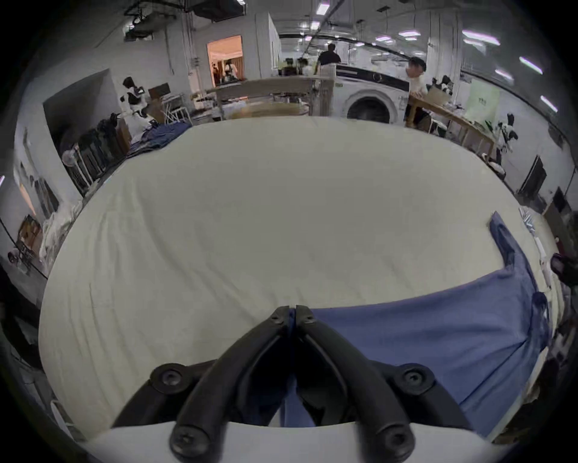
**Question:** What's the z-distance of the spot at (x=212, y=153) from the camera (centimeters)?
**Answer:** About 39.3 cm.

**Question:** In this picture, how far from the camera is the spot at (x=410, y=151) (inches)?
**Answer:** About 16.8 in.

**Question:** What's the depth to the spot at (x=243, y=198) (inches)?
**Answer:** About 10.6 in.

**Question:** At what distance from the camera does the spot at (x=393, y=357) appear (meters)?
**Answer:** About 0.106 m.

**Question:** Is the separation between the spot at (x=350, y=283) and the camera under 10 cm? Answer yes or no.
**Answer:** No.

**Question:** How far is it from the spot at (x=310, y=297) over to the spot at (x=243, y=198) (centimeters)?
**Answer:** About 18.5 cm.

